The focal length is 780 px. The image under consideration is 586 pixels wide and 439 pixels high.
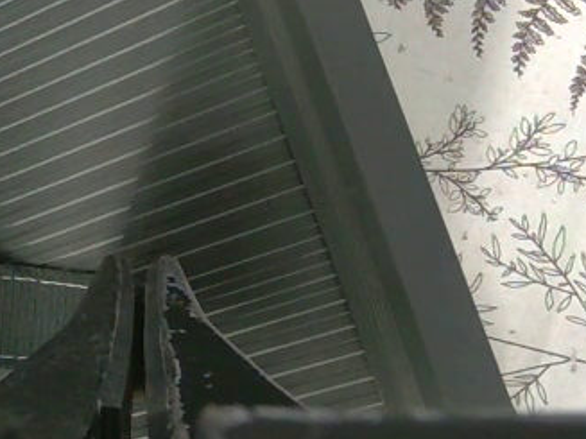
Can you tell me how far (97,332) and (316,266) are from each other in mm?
58

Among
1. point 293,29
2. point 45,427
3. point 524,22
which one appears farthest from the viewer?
point 524,22

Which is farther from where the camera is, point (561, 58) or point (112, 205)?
point (561, 58)

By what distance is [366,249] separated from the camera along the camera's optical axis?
146mm

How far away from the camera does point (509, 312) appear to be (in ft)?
0.819

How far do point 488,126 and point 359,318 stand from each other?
11.6 centimetres

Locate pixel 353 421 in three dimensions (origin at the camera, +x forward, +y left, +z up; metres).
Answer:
(0.035, -0.002, -0.009)

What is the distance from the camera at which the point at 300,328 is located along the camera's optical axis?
0.150 m

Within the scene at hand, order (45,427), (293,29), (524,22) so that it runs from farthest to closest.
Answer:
(524,22) → (293,29) → (45,427)

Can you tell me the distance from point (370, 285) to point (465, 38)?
0.398ft

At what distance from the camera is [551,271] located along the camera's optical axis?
247mm

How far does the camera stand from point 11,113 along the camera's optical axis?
0.154 metres

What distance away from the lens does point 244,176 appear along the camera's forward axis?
0.150m

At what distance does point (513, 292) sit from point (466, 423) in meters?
0.221

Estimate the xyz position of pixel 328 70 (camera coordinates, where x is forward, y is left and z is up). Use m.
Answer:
(0.145, -0.006, 0.027)

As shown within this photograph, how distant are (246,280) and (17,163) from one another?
0.053m

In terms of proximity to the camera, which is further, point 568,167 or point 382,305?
point 568,167

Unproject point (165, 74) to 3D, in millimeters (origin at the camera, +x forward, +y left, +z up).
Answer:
(149, 25, 28)

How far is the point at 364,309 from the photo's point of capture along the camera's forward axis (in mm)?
148

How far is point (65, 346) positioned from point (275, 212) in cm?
6.2

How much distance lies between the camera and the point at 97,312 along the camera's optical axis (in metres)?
0.108

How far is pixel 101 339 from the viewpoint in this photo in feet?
0.321
